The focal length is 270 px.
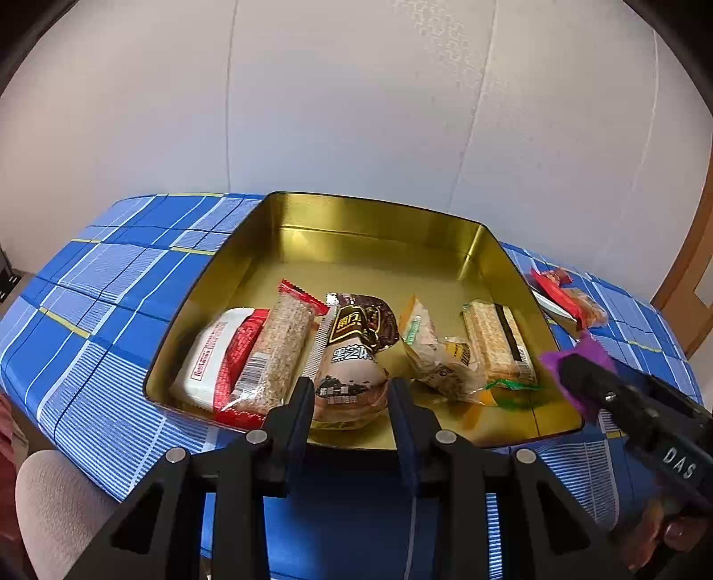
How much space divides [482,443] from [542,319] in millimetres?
116

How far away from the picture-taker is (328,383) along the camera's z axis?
0.522 ft

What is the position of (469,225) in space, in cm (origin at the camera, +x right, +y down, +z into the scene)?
(14.9, -10.9, 31.3)

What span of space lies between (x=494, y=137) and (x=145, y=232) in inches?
21.79

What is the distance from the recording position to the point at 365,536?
0.12 meters

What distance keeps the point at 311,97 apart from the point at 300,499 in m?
0.47

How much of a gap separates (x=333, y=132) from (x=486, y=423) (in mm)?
423

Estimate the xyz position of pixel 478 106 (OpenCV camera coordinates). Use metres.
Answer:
(0.191, -0.309, 0.294)

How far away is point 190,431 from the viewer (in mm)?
132

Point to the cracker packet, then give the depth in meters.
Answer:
(497,339), 0.211 meters

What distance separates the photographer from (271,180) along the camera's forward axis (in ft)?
1.38

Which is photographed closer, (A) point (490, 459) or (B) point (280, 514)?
(A) point (490, 459)

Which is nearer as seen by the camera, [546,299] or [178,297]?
[178,297]

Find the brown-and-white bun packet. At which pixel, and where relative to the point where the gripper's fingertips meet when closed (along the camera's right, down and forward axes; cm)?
(352, 357), offset (0.1, -0.7, 3.3)

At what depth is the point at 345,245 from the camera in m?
0.32

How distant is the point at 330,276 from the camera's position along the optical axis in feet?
0.91

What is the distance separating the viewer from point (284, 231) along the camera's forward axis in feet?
1.09

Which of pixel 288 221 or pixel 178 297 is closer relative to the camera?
pixel 178 297

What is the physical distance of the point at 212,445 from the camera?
0.477 feet
